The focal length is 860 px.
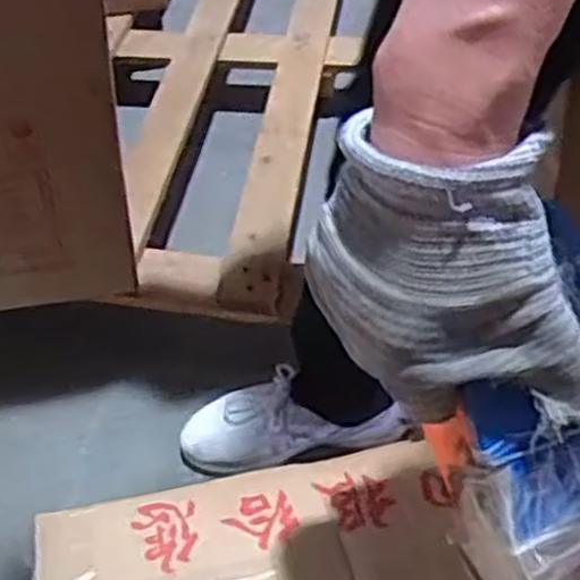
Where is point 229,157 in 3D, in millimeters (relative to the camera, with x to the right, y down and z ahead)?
(-93, -206, 1315)

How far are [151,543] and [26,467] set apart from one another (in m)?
0.48

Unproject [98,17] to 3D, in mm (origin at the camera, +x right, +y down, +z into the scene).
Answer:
(-163, -231, 702)

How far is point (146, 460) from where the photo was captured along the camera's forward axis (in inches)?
36.55

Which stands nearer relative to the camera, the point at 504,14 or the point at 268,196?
the point at 504,14

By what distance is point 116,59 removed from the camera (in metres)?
1.28

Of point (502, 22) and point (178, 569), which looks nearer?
point (502, 22)

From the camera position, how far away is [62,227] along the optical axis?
85.9 centimetres

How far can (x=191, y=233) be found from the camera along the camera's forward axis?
1293 mm

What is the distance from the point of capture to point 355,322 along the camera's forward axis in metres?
0.32

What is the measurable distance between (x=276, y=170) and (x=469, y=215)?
2.655 ft

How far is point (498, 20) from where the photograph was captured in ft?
0.89

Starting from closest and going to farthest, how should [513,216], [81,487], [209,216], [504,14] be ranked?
[504,14] < [513,216] < [81,487] < [209,216]

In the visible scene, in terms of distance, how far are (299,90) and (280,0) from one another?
414 mm

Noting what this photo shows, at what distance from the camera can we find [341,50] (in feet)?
4.28

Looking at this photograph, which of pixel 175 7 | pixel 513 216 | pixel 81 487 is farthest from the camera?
pixel 175 7

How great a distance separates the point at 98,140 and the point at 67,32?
0.13 meters

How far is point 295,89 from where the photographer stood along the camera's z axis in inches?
49.28

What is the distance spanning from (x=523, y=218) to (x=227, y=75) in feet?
3.62

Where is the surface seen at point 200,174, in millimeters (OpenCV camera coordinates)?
(-137, -177, 1294)

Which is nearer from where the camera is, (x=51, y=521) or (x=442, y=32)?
(x=442, y=32)

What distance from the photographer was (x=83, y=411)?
3.131ft
